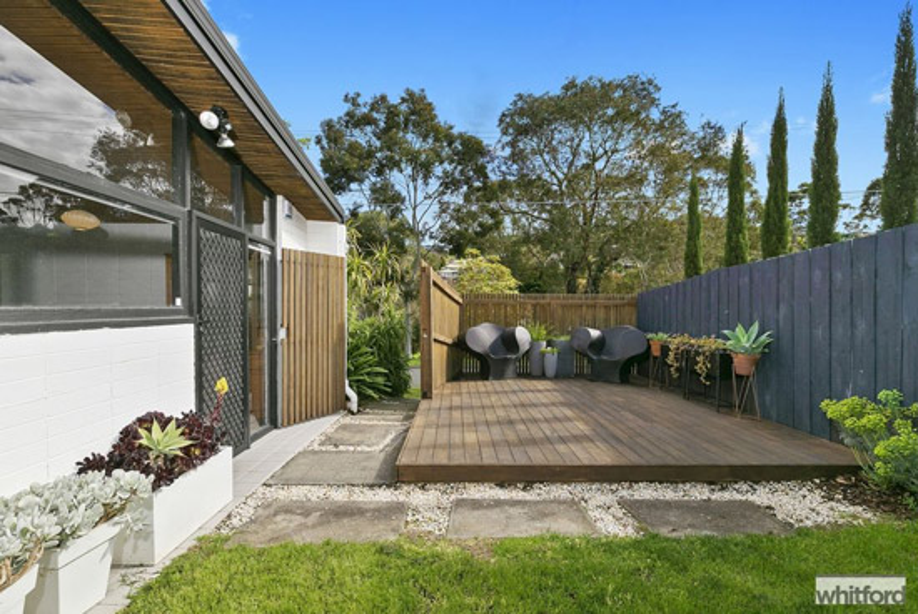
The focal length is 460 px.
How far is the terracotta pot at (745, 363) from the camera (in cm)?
433.8
